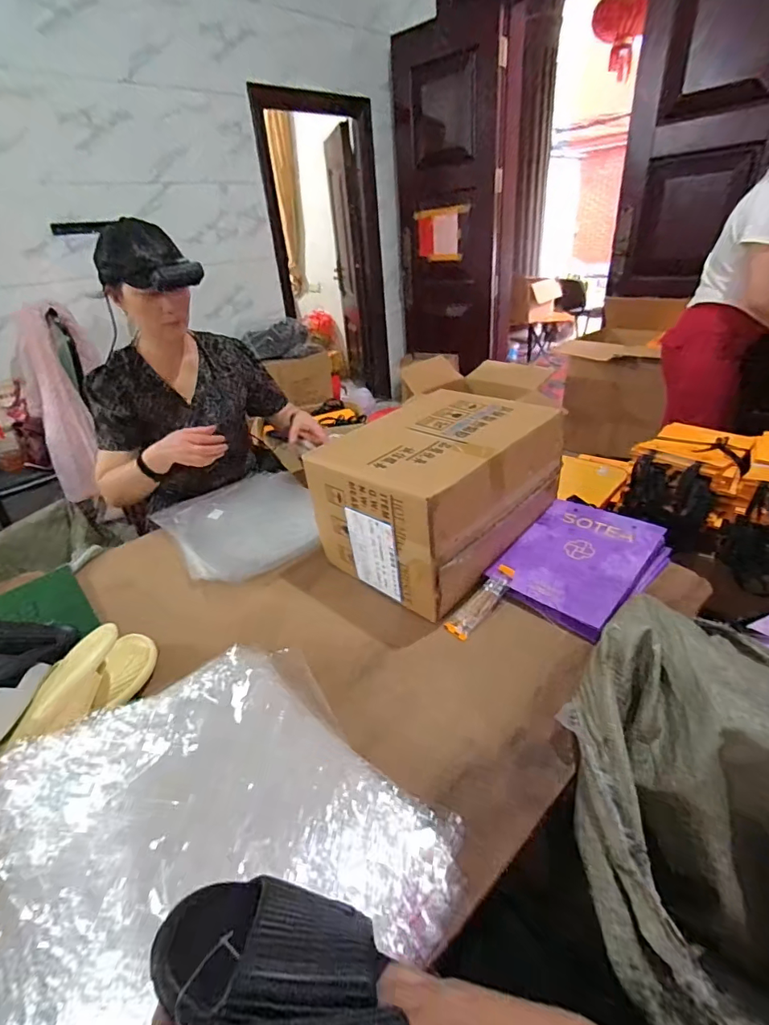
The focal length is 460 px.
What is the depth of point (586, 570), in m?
0.80
